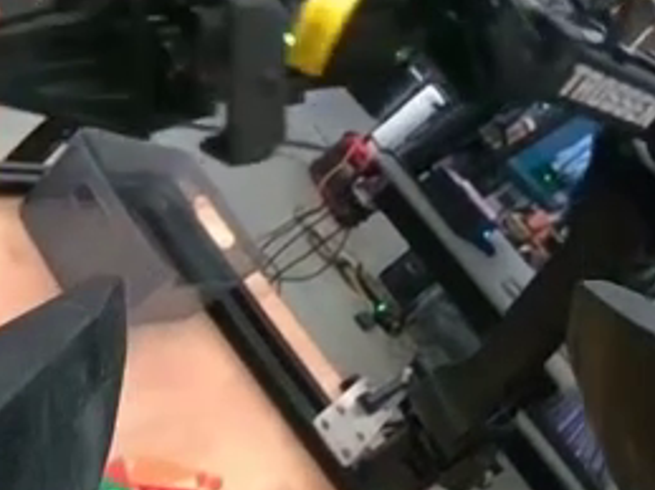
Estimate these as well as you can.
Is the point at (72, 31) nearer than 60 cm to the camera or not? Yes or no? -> Yes.
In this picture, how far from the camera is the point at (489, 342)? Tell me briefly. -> The point at (489, 342) sits about 69.8 cm away.
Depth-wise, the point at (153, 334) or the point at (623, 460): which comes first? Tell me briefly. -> The point at (623, 460) is nearer the lens.
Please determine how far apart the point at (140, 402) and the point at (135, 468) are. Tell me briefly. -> About 7.5 cm.
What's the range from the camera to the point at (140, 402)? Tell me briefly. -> Estimated at 60.4 cm.
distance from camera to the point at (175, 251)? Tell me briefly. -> About 78.5 cm from the camera.
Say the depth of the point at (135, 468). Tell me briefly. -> About 53.7 cm.
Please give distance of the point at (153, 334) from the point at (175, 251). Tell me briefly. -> 11.8 cm
